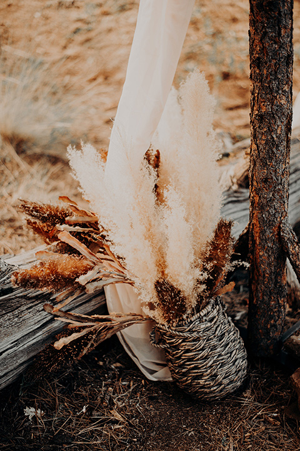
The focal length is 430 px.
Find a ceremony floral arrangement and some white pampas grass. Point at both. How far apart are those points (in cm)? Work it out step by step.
Ceremony floral arrangement: at (140, 224), depth ≈ 127.0 cm
White pampas grass: at (179, 199), depth ≈ 125.5 cm
Offset across the image ≈ 13.5 cm
Depth offset = 127.0 - 125.5 = 1.5 cm
Total distance = √(offset across the image² + depth offset²) = √(13.5² + 1.5²) = 13.6 cm
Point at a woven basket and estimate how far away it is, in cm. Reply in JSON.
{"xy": [204, 353], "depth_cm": 138.5}
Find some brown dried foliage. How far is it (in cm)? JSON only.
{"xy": [52, 273], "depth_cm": 122.0}
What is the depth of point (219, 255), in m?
1.326
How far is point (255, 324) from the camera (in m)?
1.587
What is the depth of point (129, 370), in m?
1.614
